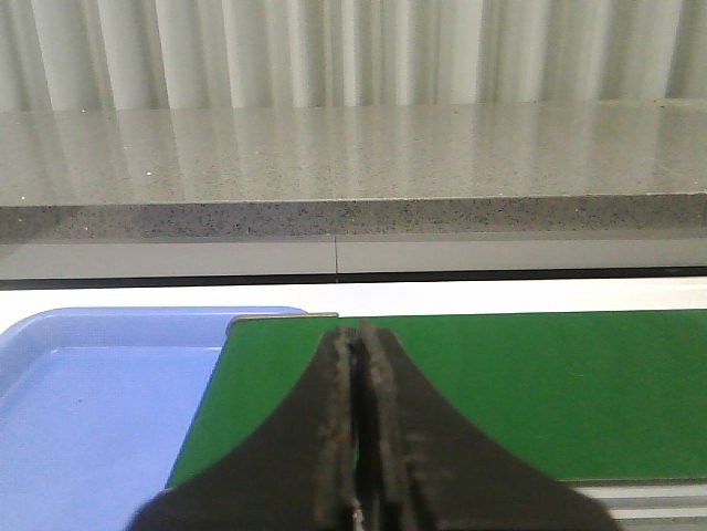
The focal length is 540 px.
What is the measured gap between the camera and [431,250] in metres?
0.569

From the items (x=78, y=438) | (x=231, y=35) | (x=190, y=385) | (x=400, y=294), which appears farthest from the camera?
(x=231, y=35)

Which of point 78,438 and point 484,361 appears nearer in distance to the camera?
point 484,361

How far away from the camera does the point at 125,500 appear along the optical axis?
327mm

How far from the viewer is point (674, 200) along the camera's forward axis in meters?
0.532

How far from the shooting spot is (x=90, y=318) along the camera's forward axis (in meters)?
0.473

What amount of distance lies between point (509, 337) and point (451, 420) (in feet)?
0.962

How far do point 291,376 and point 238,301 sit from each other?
238 millimetres

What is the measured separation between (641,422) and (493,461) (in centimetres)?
25.9

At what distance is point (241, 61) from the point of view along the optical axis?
999 millimetres

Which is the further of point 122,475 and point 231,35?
point 231,35

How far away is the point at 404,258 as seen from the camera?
574 mm

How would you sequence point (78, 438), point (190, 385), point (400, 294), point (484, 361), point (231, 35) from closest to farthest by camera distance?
point (484, 361)
point (78, 438)
point (190, 385)
point (400, 294)
point (231, 35)

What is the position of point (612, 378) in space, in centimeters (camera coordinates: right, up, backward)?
(14.8, -7.9, -31.2)

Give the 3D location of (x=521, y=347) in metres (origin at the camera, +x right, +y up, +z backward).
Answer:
(0.106, -0.067, -0.343)

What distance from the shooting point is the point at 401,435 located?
0.234 ft

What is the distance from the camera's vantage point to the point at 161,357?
0.458 meters

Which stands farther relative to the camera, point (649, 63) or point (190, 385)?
point (649, 63)

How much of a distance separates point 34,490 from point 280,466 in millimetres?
354

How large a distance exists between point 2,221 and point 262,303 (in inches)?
11.00

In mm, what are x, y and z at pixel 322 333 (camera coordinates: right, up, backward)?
(-22, -62, -362)

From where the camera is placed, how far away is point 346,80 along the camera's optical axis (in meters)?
1.018

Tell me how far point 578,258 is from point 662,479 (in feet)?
1.149
